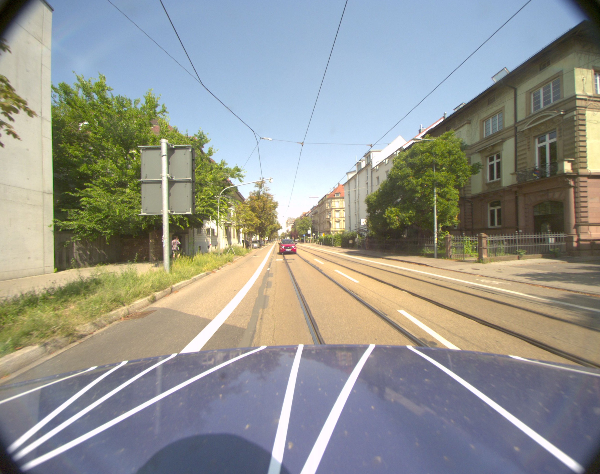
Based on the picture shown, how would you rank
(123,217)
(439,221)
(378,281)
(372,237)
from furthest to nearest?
(372,237) → (439,221) → (123,217) → (378,281)

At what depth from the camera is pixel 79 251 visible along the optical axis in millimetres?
11484

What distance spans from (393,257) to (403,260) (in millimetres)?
2560

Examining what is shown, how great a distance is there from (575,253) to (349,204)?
40866 millimetres

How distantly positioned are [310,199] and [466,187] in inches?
904

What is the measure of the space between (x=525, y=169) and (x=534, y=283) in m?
11.5

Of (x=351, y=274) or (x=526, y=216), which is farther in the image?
(x=526, y=216)

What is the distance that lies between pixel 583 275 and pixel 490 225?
33.7ft

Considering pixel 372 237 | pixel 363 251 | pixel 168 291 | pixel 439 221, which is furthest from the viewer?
pixel 363 251

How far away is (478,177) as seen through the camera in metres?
18.4

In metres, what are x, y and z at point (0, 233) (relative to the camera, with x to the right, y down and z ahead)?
(-11.06, -0.21, 7.75)

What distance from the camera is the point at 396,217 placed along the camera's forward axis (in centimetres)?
1636

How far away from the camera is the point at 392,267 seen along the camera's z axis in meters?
13.6

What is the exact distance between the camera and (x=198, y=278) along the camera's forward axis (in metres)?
9.28

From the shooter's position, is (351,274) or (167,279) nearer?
(167,279)

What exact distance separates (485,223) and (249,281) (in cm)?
2036

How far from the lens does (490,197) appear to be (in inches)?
680

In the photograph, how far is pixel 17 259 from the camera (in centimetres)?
827

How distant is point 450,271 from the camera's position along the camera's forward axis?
38.4ft

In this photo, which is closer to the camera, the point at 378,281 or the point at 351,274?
the point at 378,281

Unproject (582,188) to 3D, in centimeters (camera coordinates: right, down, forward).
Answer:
(1640, -299, 1228)

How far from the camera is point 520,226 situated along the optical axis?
590 inches

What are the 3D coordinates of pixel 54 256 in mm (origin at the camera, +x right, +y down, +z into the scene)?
(-11704, 814, 10000)
